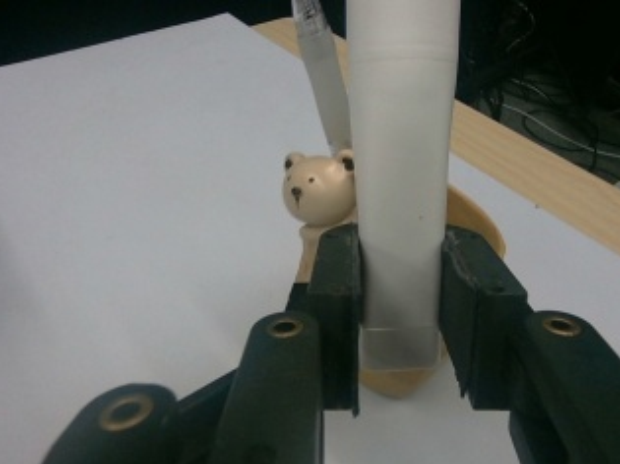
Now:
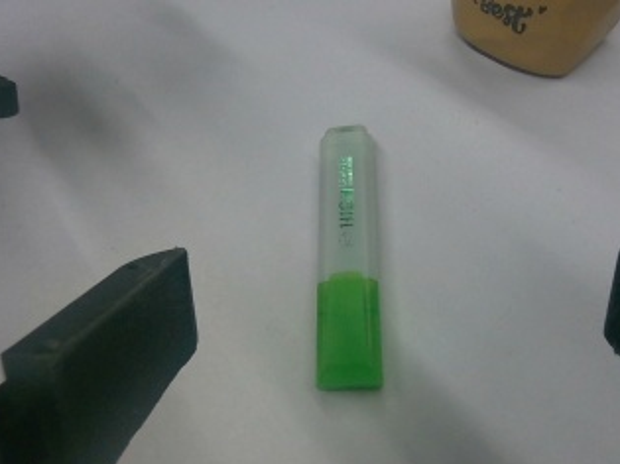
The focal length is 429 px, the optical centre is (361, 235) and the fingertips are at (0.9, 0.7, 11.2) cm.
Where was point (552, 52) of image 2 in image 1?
[400, 378]
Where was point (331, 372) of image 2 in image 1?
out of view
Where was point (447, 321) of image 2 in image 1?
out of view
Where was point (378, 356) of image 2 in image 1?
out of view
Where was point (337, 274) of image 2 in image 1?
out of view
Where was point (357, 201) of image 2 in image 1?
out of view
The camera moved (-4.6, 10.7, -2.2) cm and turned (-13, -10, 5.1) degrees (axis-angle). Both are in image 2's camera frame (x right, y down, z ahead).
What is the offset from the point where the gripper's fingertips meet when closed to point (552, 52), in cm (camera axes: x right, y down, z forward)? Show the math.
In image 1: (400, 378)
Lens distortion: small
Without the rotation = (400, 378) rotated by (13, 10, -5.1) degrees = (482, 271)
Disparity in y = 271 − 52 = 219 px
Pixels from centre = 271 − 235 = 36 px
Depth = (focal length × move down − pixels from centre × move ahead) ÷ disparity = (429 × 10.7 − 36 × (-2.2)) ÷ 219 = (4590.3 − (-79.2)) ÷ 219 = 4669.5 ÷ 219 = 21.3 cm
Right of the camera ≈ 9.6 cm
Down from the camera ≈ -9.2 cm
From the fingertips = (right, down, depth) − fingertips = (9.6, -9.2, 21.3) − (0.9, 0.7, 11.2) = (8.7, -9.9, 10.1) cm
If I closed now, would that point be between the fingertips? no
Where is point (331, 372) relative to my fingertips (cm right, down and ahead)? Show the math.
In image 1: out of view, so can't triangulate
Estimated depth ≈ 14.9 cm
Right of the camera = (x − centre x) × depth ÷ focal length = (331 − 361) × 14.9 ÷ 429 = -1.0 cm
Down from the camera = (y − centre y) × depth ÷ focal length = (372 − 235) × 14.9 ÷ 429 = 4.8 cm
From the fingertips = (right, down, depth) − fingertips = (-1.0, 4.8, 14.9) − (0.9, 0.7, 11.2) = (-1.9, 4.1, 3.7) cm
If I closed now, would that point be between the fingertips? no
